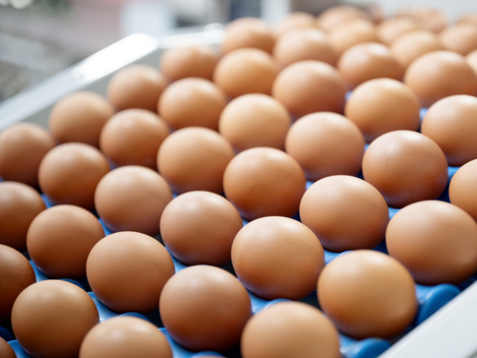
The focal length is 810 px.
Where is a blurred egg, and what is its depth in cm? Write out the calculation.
Position in the image: (367, 294)
Edge pixels: (319, 275), (415, 314)
Apparent size = sqrt((415 - 319)^2 + (314 - 275)^2) = 104 px
Actual size ≈ 4.8 cm
Depth = focal length * actual size / apparent size = 810 * 4.8 / 104 = 37.4 cm
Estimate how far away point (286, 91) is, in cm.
56.4
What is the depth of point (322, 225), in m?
0.434
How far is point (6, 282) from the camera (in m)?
0.436
